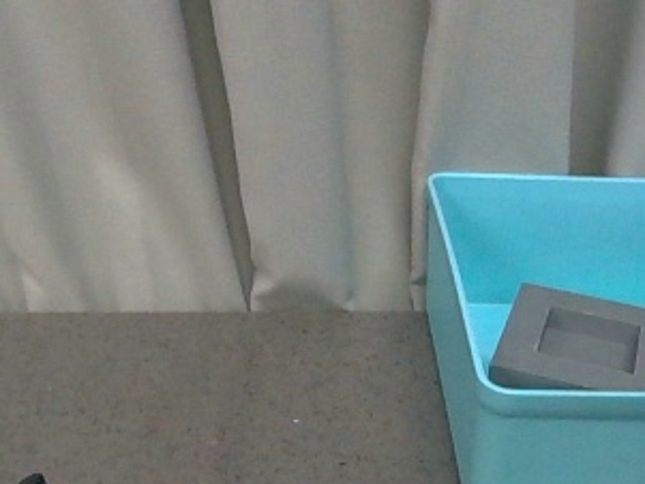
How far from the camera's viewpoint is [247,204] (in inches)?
22.33

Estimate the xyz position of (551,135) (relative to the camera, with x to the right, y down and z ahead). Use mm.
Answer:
(152, -69, 578)

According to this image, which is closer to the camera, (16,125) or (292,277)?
(16,125)

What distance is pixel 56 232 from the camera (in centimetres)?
60.3

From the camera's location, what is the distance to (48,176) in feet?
1.923

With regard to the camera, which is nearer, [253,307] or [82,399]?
[82,399]

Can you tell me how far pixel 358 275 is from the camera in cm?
63.2

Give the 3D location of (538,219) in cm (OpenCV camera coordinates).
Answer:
(15.2, -1.5, 60.5)

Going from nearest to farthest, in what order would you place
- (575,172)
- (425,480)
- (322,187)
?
(425,480) → (322,187) → (575,172)

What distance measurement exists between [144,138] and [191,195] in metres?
0.048

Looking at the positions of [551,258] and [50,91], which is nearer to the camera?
[50,91]

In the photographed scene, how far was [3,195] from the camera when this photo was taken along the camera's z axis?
583 mm

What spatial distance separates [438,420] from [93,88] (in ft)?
0.992

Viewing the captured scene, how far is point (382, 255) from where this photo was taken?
62.8cm

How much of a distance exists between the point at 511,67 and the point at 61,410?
352mm

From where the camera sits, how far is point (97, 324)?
0.610 meters

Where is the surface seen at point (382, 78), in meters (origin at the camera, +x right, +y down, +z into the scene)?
(0.039, -0.105, 0.570)

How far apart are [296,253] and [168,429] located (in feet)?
0.500

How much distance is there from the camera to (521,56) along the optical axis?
54.3cm

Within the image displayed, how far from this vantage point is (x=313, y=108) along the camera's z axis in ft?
1.782

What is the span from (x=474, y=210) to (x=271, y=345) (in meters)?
0.169

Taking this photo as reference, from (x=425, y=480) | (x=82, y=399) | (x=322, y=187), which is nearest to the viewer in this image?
(x=425, y=480)

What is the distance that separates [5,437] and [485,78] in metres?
0.366
